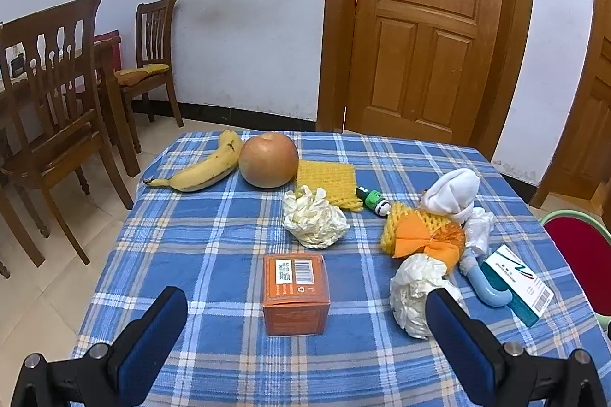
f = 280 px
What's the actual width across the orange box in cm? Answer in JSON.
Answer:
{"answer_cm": 4.3}
